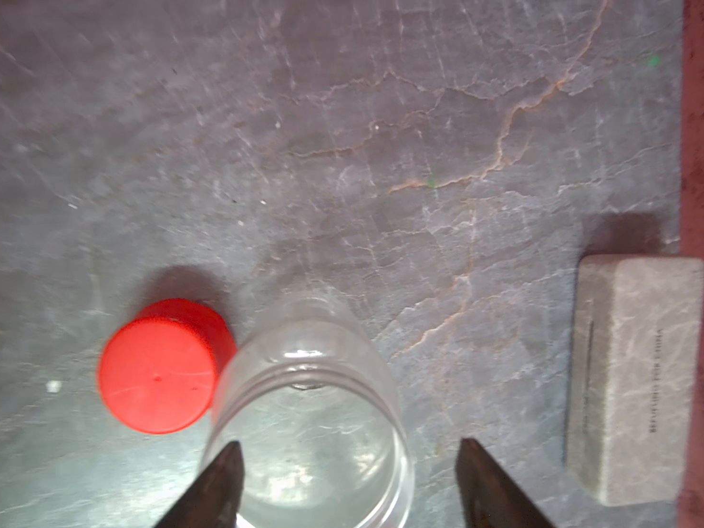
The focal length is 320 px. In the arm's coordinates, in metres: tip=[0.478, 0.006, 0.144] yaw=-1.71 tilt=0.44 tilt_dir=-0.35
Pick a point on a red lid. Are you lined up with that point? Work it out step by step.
Red lid: at (163, 360)
Going straight down, the gripper lands at: (331, 352)
Gap right in the image: about -0.094 m
Gap up in the image: about 0.006 m (measured parallel to the ground, though from here the point appears below the landing spot)
Image right, in the arm's axes = (cos(yaw), sin(yaw)) = (cos(-1.71), sin(-1.71)) = (-0.139, -0.990)
Image up, in the arm's axes = (-sin(yaw), cos(yaw)) = (0.990, -0.139)
Move = gap right * image right + gap up * image up = -0.094 * (-0.139, -0.990) + 0.006 * (0.990, -0.139) = (0.019, 0.092) m
Target = tip + move = (0.478, 0.006) + (0.019, 0.092) = (0.497, 0.098) m
Distance to move = sqrt(0.019^2 + 0.092^2) = 0.094 m
Lined up (within 0.02 m)? 0.094 >= 0.02, so no
